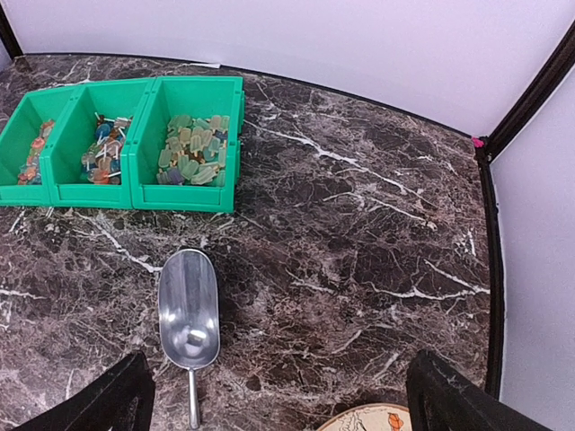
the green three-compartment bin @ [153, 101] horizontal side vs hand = left
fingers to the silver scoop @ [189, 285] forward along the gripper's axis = 159 millimetres
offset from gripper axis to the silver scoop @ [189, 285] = 85 millimetres to the left, then 90 millimetres down
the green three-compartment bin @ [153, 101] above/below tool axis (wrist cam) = 68 millimetres up
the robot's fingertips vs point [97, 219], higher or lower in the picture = lower
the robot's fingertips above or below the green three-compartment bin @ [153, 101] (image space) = below
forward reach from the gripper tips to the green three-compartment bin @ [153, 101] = 314 millimetres
